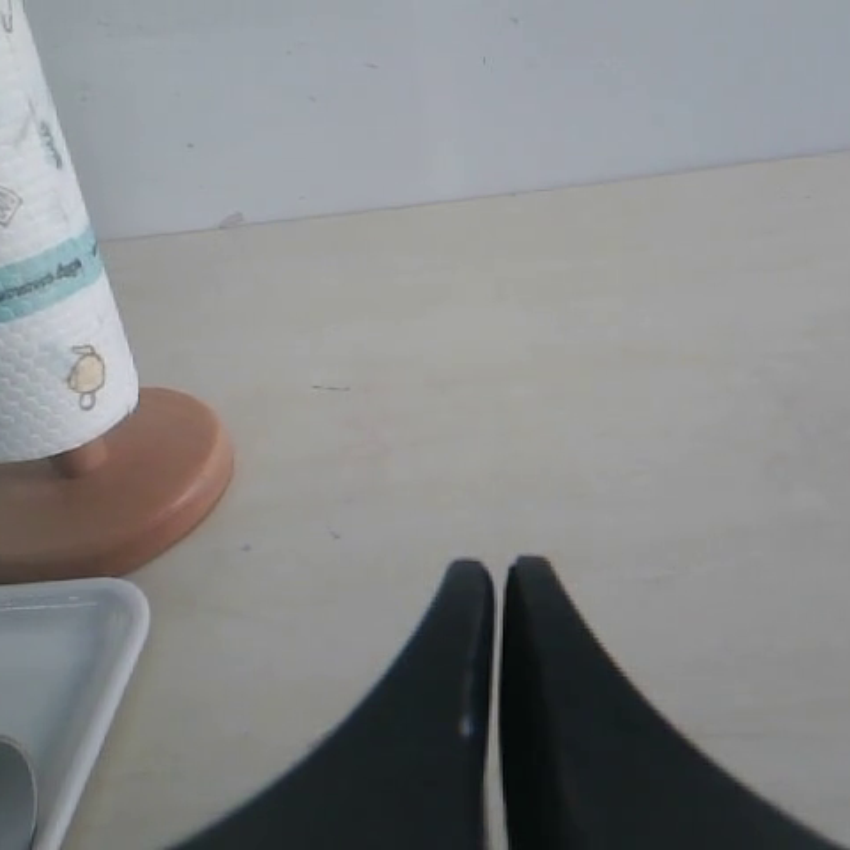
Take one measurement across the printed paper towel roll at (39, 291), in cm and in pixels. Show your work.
Actual size ≈ 14.6 cm
Edges: (39, 64), (39, 457)
Size in pixels = 457 - 64 = 393 px
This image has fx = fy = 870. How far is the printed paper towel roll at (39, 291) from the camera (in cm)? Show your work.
Depth = focal length · actual size / size in pixels = 870 · 14.6 / 393 = 32.3 cm
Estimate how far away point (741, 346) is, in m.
0.46
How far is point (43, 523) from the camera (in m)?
0.39
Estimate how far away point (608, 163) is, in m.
0.64
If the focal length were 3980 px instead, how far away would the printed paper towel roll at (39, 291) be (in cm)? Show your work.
Depth = focal length · actual size / size in pixels = 3980 · 14.6 / 393 = 147.9 cm
